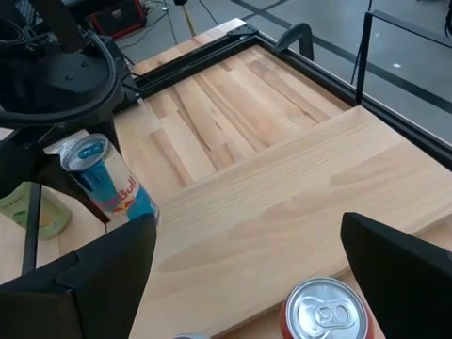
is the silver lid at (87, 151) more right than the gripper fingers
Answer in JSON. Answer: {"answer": false}
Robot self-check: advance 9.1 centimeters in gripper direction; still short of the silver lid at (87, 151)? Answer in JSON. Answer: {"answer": true}
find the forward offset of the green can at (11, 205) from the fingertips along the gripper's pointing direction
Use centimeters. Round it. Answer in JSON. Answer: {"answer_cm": 28}
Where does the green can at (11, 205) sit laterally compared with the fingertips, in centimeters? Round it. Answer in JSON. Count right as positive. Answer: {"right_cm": -31}
